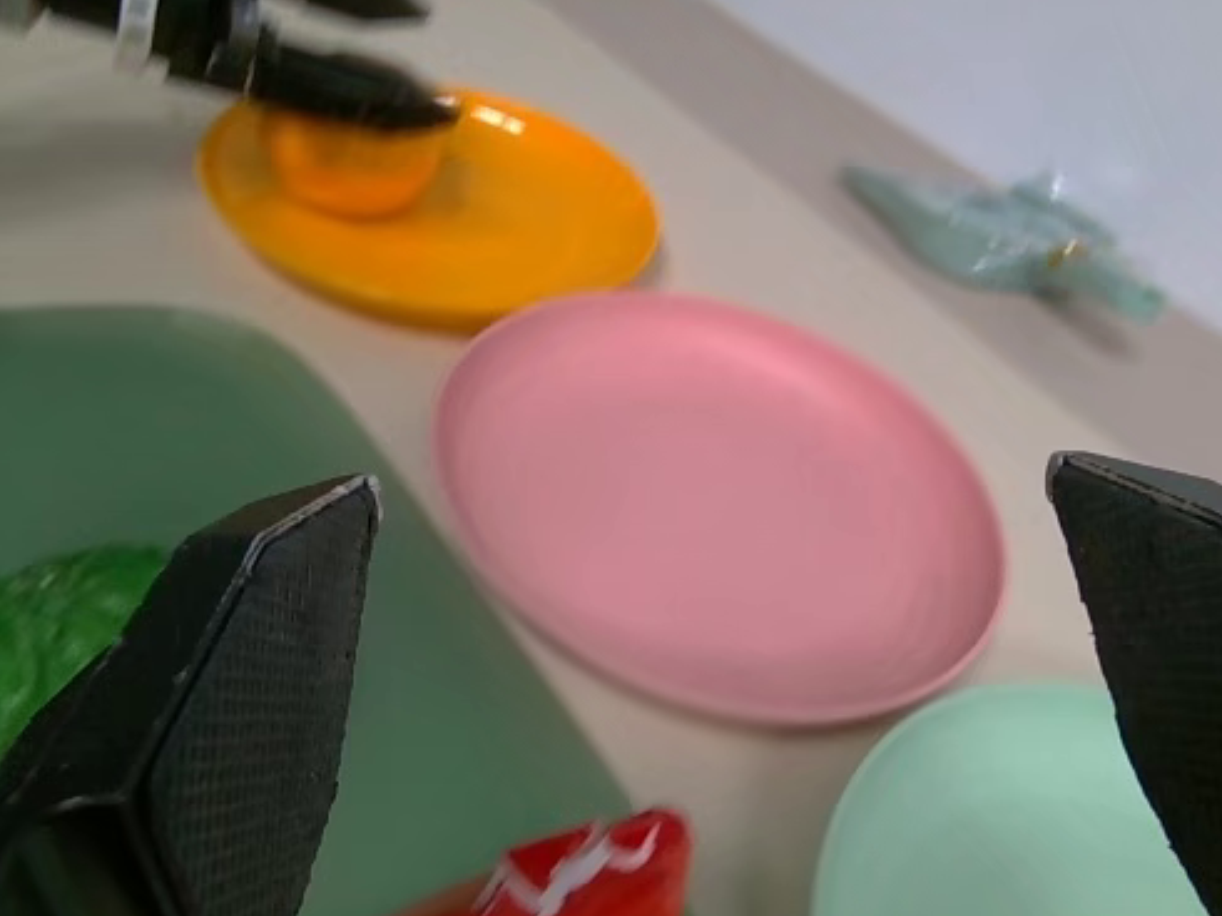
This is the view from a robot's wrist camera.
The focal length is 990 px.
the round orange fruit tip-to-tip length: 6.9 centimetres.
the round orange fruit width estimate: 3.7 centimetres.
